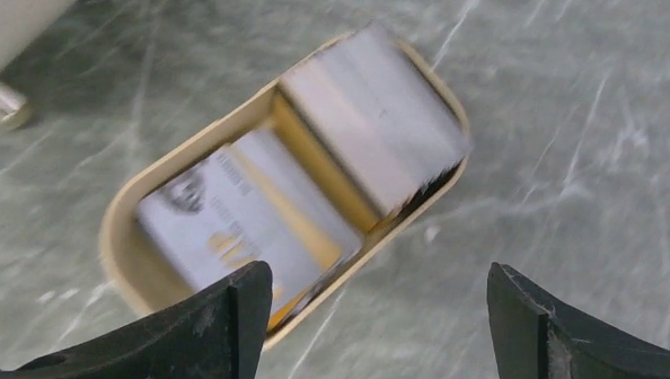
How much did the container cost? I can't tell its price from the photo.
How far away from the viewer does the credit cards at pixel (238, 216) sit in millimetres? The credit cards at pixel (238, 216) is at a depth of 259mm.
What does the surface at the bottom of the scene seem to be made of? Grey marble or a marble-look material.
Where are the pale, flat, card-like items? They are in the beige container with rounded ends.
